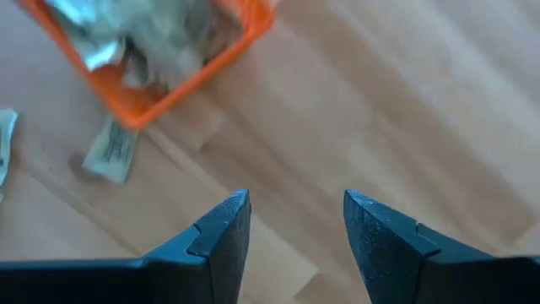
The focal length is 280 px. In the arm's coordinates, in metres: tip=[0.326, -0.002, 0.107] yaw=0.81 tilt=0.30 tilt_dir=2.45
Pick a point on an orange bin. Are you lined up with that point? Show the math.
Orange bin: at (136, 105)
Where the gripper would land: (289, 166)
Error right in the picture ≈ -0.103 m
Error up in the picture ≈ 0.046 m
Picture right, in the arm's axes = (cos(yaw), sin(yaw)) = (cos(0.81), sin(0.81)) = (0.689, 0.724)
Picture up, in the arm's axes = (-sin(yaw), cos(yaw)) = (-0.724, 0.689)
Move = error right × picture right + error up × picture up = -0.103 × (0.689, 0.724) + 0.046 × (-0.724, 0.689) = (-0.104, -0.043) m
Goal = tip + move = (0.326, -0.002) + (-0.104, -0.043) = (0.222, -0.045) m
Distance to move = √((-0.104)² + (-0.043)²) = 0.113 m
Lined up (within 0.02 m)? 0.113 ≥ 0.02, so no
